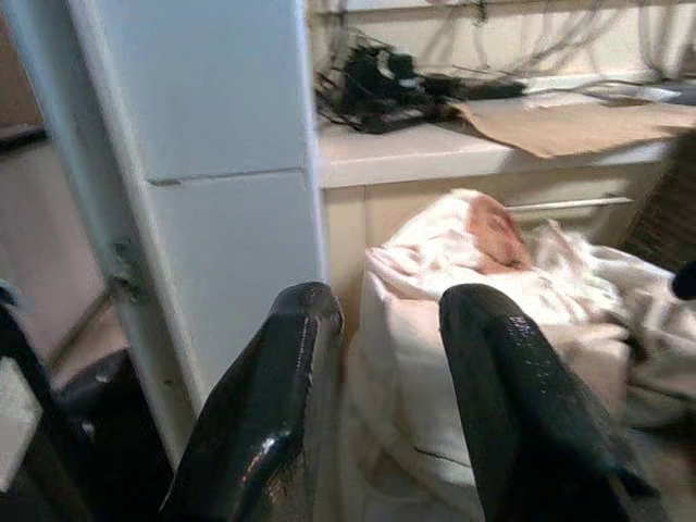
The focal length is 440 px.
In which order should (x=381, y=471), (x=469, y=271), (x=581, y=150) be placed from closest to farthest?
(x=381, y=471) → (x=469, y=271) → (x=581, y=150)

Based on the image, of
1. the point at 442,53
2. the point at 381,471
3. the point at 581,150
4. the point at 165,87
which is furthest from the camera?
the point at 442,53

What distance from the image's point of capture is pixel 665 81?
94.4cm

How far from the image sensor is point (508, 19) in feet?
2.962

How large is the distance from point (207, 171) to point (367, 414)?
239 millimetres

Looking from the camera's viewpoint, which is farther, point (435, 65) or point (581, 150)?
point (435, 65)

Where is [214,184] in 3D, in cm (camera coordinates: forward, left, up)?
(34.3, 10.7, 6.1)

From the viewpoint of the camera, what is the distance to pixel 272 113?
32.5 centimetres

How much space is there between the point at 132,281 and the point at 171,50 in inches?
7.25

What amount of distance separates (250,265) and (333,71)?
25.09 inches

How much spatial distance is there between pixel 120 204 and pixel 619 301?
1.487ft

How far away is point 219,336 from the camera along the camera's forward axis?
0.406 m

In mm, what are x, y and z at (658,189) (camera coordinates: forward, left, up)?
(595, -415, 99)

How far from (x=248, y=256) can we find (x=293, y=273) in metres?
0.043

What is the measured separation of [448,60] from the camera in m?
0.931

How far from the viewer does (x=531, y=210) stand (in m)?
0.622

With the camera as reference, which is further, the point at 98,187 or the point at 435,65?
the point at 435,65

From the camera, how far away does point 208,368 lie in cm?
41.8

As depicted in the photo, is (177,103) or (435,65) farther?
(435,65)

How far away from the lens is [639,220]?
61.8 cm

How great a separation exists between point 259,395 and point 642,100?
918mm

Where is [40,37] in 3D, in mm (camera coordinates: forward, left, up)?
(270, 192, 139)

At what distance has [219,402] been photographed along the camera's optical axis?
0.209 ft
